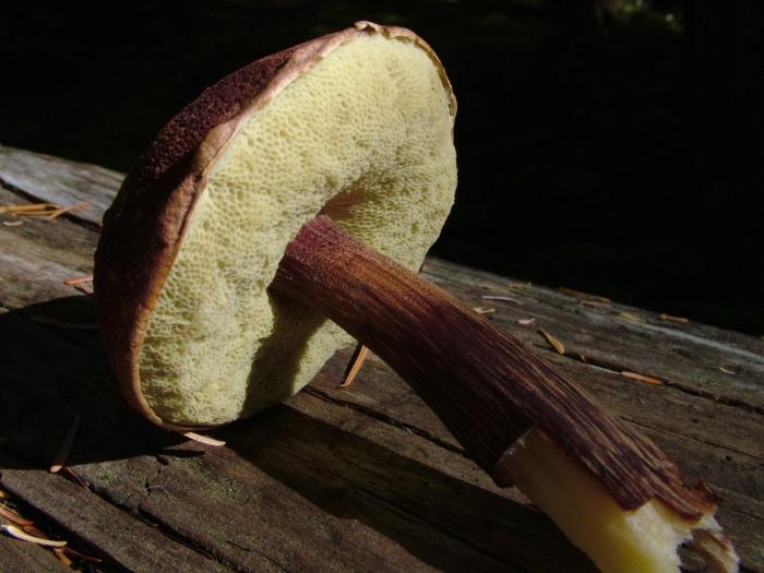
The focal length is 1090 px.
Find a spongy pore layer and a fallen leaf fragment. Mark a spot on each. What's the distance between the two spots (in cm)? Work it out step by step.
Spongy pore layer: at (263, 205), depth ≈ 18.2 cm
Fallen leaf fragment: at (66, 445), depth ≈ 21.7 cm
Gap across the image ≈ 6.2 cm
Depth gap = 21.7 - 18.2 = 3.5 cm
Distance = sqrt(gap across the image^2 + depth gap^2) = sqrt(6.2^2 + 3.5^2) = 7.1 cm
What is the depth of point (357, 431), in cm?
22.6
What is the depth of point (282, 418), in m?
0.231
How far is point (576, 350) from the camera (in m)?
0.263
